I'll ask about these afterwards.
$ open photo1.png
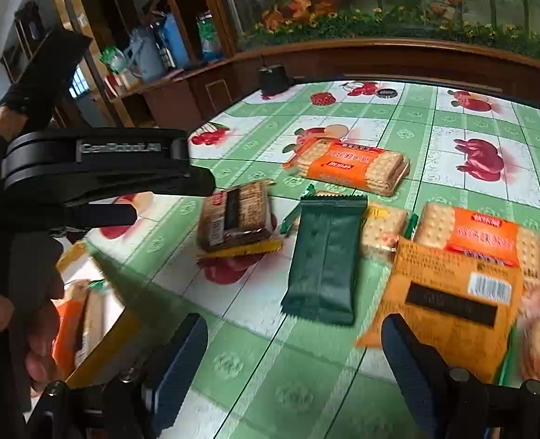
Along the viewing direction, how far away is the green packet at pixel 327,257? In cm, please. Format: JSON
{"result_cm": 18.8}

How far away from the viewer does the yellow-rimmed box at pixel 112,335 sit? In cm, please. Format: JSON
{"result_cm": 16.9}

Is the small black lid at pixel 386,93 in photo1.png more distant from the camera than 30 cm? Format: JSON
{"result": true}

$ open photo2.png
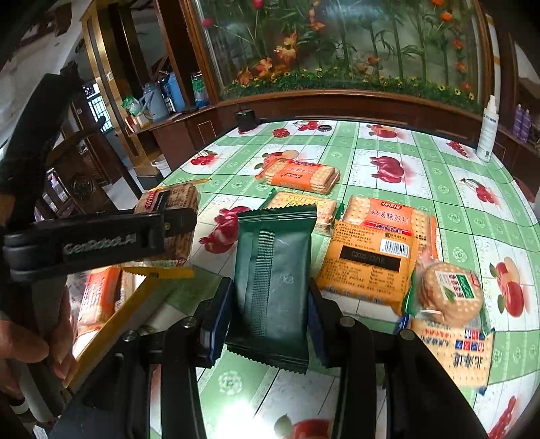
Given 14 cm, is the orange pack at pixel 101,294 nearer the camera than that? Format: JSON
{"result": false}

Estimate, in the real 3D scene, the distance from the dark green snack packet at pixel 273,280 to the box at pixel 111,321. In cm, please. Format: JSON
{"result_cm": 17.8}

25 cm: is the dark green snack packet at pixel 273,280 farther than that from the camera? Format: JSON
{"result": false}

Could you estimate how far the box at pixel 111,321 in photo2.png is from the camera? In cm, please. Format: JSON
{"result_cm": 15.0}

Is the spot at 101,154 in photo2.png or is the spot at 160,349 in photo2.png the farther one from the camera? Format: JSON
{"result": "spot at 101,154 in photo2.png"}

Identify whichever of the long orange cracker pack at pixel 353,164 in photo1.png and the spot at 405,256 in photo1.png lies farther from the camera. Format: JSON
{"result": "long orange cracker pack at pixel 353,164 in photo1.png"}

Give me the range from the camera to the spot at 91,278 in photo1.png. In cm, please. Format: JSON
{"result_cm": 27.4}

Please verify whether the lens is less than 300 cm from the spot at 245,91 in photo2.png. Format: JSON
{"result": true}

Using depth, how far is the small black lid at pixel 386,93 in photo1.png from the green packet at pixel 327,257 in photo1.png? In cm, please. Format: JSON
{"result_cm": 36.5}

